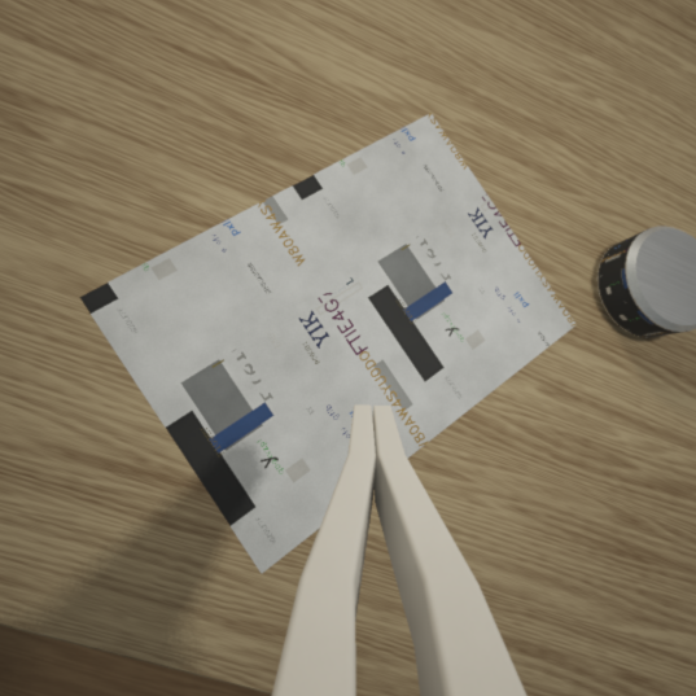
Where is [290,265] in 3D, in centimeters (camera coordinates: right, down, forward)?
(-4.1, -6.0, 27.1)

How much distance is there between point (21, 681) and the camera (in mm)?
758

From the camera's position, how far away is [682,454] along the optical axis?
0.313 metres

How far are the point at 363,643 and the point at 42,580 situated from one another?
7.70 inches

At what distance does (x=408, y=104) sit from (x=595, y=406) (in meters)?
0.286

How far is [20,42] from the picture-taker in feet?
0.838

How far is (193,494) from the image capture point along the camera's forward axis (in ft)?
0.784

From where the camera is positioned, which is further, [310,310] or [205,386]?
[310,310]

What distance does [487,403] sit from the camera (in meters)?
0.286

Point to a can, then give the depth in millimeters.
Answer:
[656, 283], 287 millimeters

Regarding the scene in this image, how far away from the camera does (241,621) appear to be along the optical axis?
0.235m

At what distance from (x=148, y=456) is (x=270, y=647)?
139 mm

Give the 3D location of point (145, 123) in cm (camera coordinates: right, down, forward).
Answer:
(-14.3, -15.8, 26.4)

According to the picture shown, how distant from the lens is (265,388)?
256 mm

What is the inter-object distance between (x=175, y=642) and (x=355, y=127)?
37.0cm

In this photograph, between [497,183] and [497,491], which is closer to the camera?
[497,491]

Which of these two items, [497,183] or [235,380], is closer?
[235,380]

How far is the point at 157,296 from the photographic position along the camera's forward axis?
25.0 centimetres
